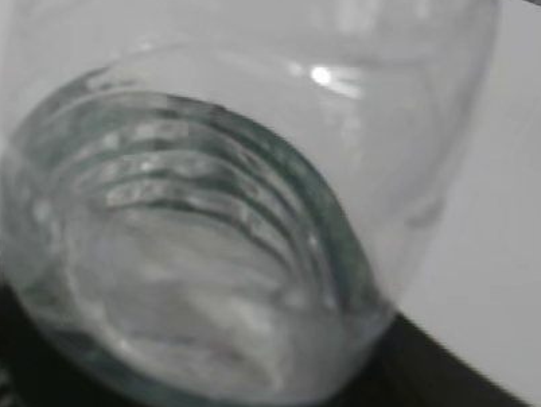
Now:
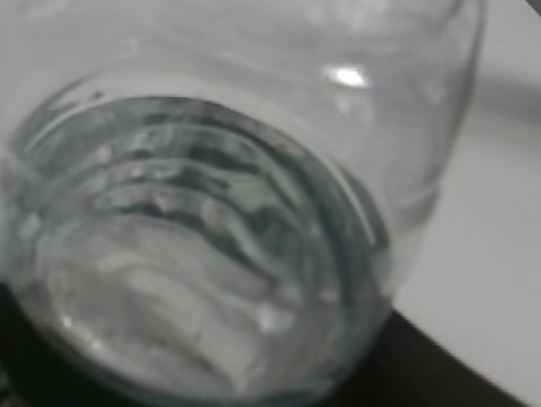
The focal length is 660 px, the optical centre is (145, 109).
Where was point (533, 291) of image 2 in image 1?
out of view
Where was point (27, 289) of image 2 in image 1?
on the gripper
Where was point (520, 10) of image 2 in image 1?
out of view
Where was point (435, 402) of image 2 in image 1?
on the gripper
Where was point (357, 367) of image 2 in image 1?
on the gripper
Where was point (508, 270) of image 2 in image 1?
out of view
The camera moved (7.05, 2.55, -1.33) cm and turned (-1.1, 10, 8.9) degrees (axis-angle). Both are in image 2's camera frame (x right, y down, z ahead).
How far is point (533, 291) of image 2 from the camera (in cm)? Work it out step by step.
Match in image 1: out of view, so can't triangulate
Depth by eye ≈ 22.5 cm
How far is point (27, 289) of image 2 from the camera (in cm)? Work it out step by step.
Match in image 1: it moves with the camera, so can't triangulate
Depth by eye ≈ 10.2 cm
